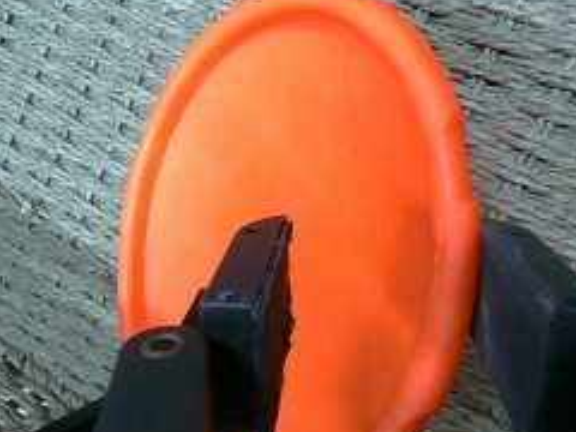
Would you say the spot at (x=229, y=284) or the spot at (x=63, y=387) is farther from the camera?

the spot at (x=63, y=387)

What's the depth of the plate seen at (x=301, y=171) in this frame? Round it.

16 cm

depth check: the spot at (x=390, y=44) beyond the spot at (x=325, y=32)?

no

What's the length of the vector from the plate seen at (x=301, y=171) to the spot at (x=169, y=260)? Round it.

6 cm

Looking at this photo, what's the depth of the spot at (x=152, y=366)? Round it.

7 cm

